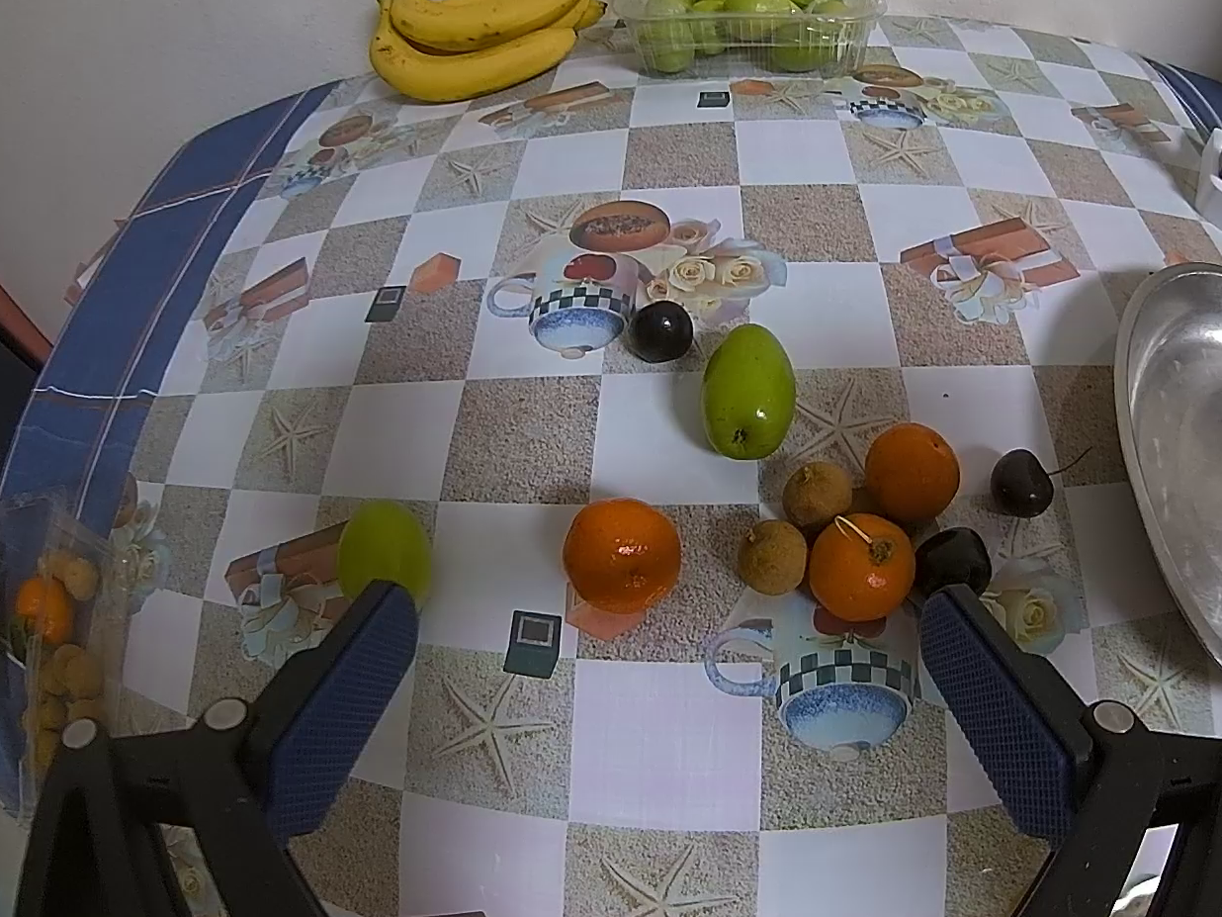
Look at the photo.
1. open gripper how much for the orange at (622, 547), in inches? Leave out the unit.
1.5
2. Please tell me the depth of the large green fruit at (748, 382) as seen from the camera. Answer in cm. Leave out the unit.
22.2
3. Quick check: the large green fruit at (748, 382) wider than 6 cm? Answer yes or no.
no
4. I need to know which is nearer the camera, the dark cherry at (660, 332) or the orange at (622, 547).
orange
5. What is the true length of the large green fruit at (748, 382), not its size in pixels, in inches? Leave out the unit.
2.1
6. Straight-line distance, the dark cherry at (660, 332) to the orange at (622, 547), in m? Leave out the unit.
0.100
